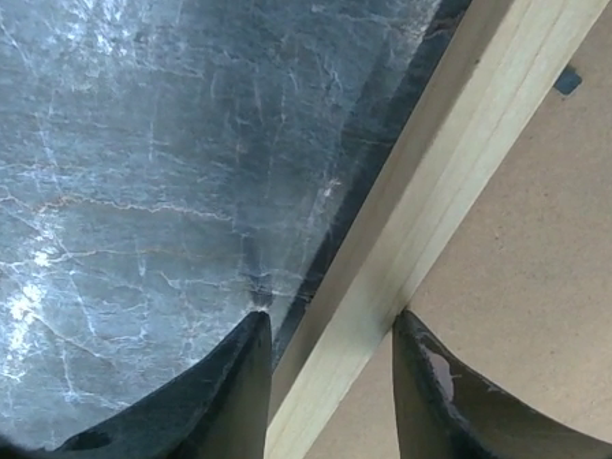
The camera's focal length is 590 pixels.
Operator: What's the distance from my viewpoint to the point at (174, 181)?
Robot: 129 mm
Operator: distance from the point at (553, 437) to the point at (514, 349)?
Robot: 97 mm
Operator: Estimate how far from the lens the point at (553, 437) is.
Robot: 70 mm
